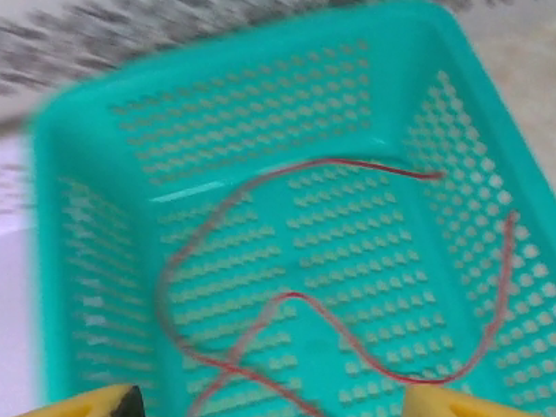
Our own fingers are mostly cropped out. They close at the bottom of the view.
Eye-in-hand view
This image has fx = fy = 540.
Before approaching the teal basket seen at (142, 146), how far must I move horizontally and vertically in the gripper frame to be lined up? left 3.3 inches; down 1.9 inches
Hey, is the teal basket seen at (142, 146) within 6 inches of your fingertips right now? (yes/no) no
